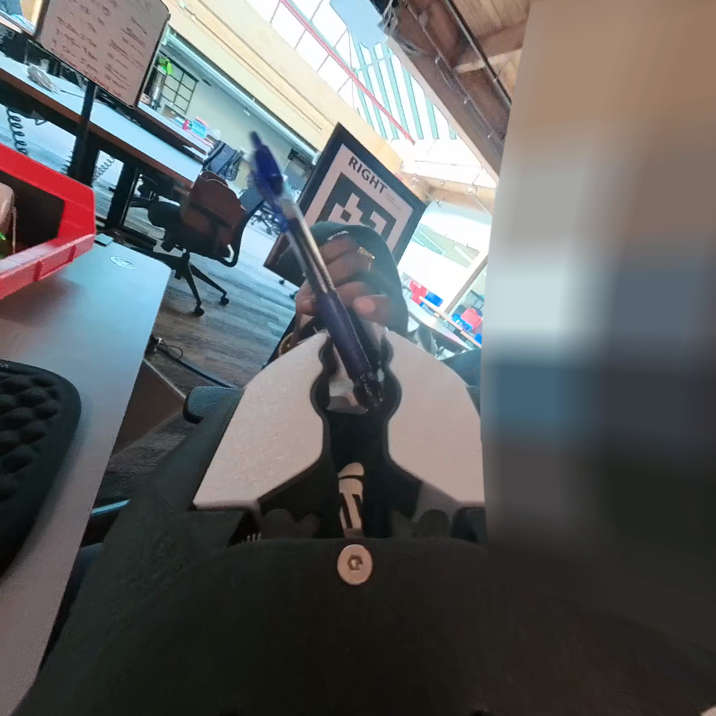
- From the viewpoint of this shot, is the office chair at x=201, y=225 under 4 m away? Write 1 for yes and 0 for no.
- 1
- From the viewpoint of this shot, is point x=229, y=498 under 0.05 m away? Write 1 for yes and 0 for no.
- 0
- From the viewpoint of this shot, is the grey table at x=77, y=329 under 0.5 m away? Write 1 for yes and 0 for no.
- 1
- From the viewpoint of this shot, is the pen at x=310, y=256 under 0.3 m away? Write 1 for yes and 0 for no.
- 1
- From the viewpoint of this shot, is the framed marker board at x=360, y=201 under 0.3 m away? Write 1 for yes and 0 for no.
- 0
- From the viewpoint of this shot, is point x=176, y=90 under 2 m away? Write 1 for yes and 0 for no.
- 0
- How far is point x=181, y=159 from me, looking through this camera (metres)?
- 1.82 m.
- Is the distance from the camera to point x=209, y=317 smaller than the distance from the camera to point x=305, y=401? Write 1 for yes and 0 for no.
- 0
